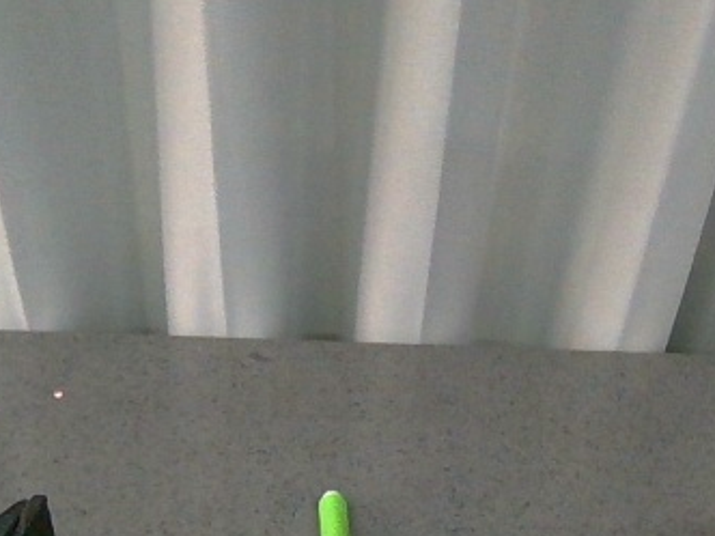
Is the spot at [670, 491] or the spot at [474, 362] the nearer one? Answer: spot at [670, 491]
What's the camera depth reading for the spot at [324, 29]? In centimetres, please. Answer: 59.0
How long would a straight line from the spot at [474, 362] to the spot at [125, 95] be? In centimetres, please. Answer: 31.7
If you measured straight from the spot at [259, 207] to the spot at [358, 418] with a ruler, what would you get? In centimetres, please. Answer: 16.6
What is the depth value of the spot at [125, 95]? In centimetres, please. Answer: 59.9
